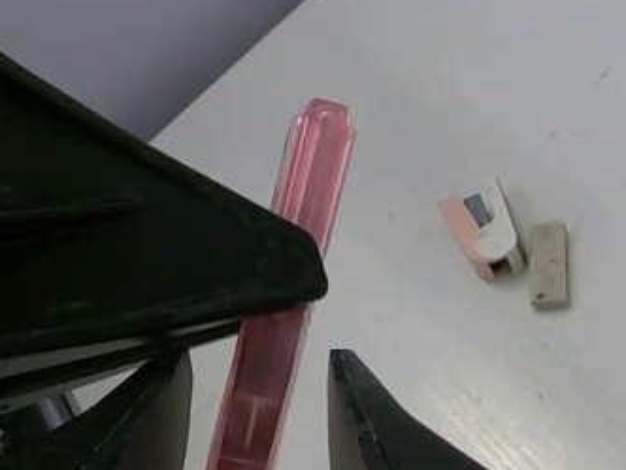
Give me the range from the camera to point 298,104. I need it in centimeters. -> 62.6
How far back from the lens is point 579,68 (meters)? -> 0.523
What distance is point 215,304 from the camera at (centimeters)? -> 12.7
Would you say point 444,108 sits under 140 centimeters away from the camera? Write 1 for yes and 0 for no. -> 1
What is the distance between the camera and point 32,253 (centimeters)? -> 12.3
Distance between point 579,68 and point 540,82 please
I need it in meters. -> 0.027
